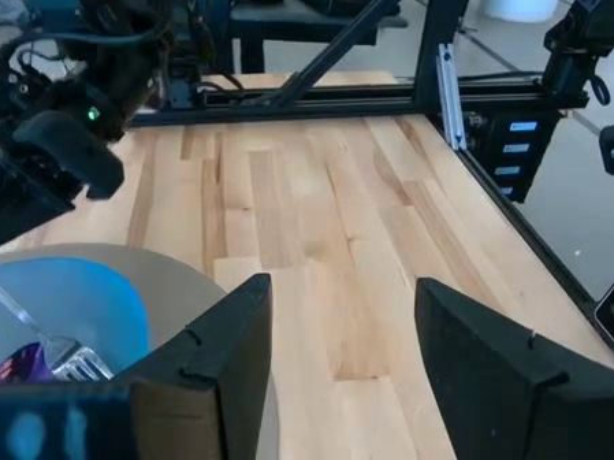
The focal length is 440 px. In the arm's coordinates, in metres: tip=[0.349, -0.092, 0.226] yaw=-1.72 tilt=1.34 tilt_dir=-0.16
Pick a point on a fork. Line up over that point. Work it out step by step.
Fork: pixel (75, 364)
Going straight down, the gripper lands: below the picture
Error right in the picture ~ -0.162 m
Error up in the picture ~ 0.114 m
Picture right, in the arm's axes = (cos(yaw), sin(yaw)) = (cos(-1.72), sin(-1.72)) = (-0.149, -0.989)
Picture up, in the arm's axes = (-sin(yaw), cos(yaw)) = (0.989, -0.149)
Move = error right * picture right + error up * picture up = -0.162 * (-0.149, -0.989) + 0.114 * (0.989, -0.149) = (0.137, 0.143) m
Goal = tip + move = (0.349, -0.092) + (0.137, 0.143) = (0.486, 0.051) m
Distance to move = sqrt(0.137**2 + 0.143**2) = 0.198 m
Lined up before the move (within 0.02 m)? 0.198 >= 0.02, so no
